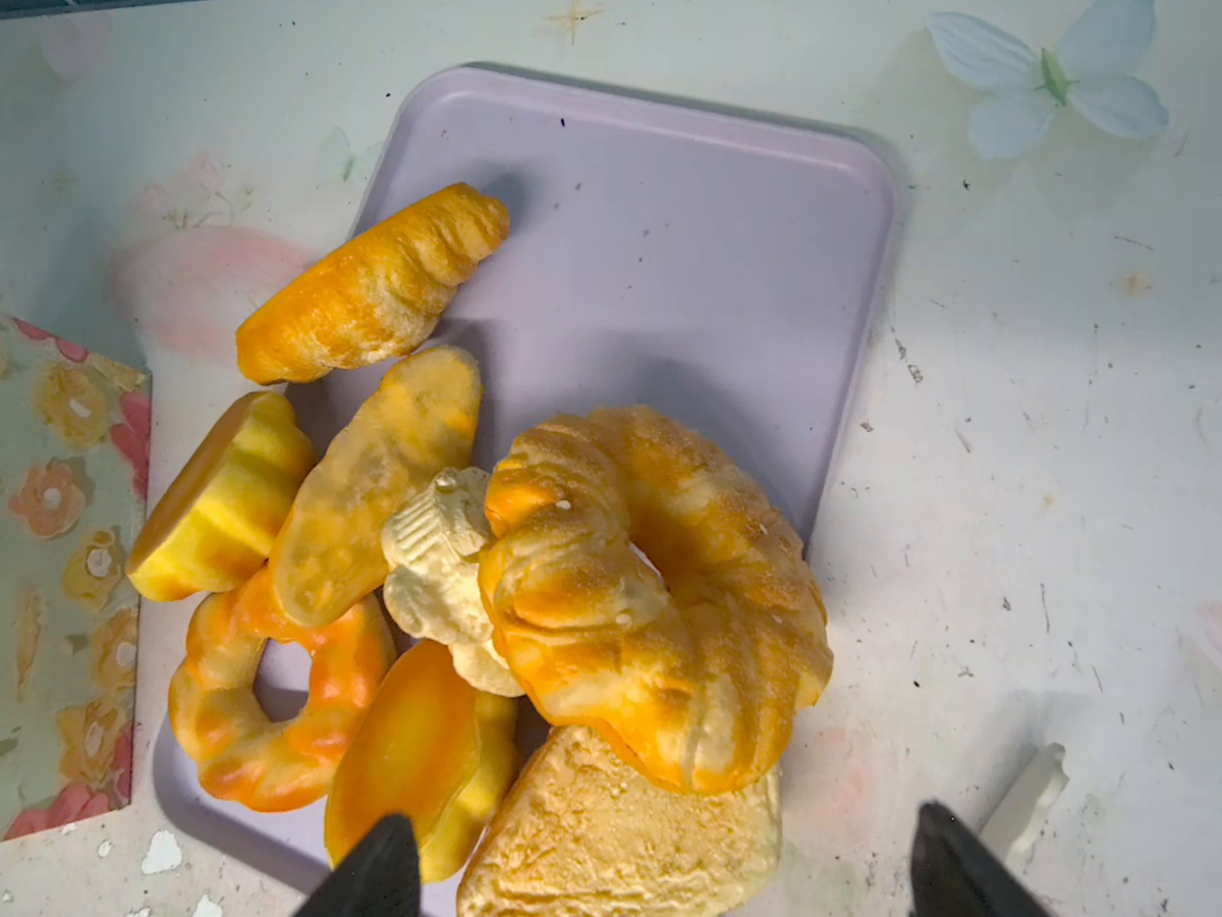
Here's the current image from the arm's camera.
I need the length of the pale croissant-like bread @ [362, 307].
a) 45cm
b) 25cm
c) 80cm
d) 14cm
d
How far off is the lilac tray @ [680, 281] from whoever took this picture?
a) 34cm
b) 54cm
a
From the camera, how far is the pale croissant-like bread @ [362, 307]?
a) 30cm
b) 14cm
a
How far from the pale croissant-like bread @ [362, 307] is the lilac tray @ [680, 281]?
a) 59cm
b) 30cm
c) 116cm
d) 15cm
d
